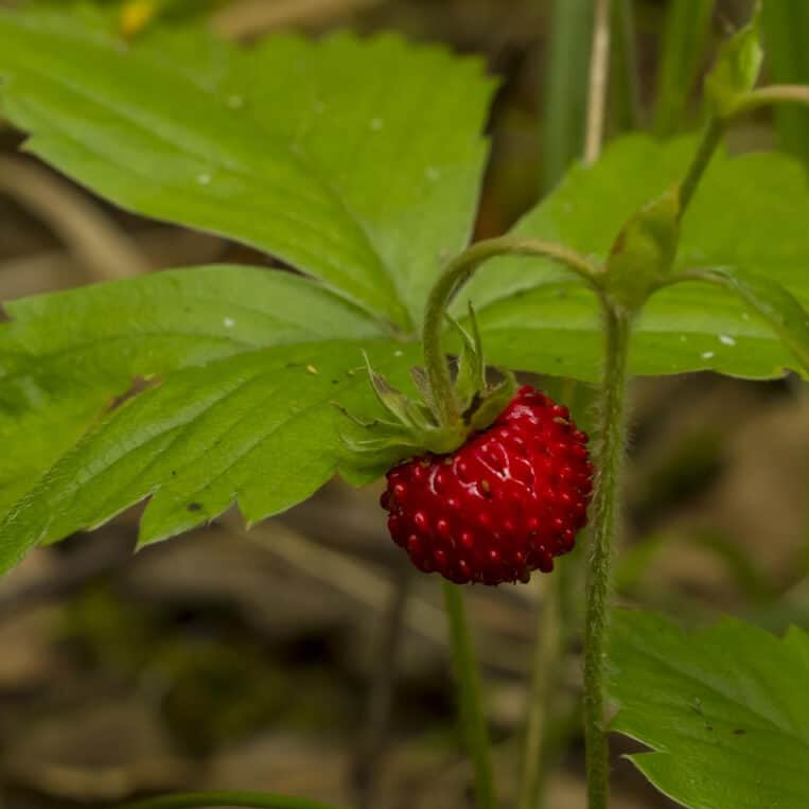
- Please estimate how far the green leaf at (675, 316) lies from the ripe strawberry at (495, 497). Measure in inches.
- roughly 1.1 inches
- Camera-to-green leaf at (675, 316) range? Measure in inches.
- roughly 5.8 inches
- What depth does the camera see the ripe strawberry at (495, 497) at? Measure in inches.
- roughly 4.9 inches
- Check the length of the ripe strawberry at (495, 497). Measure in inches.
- roughly 0.5 inches
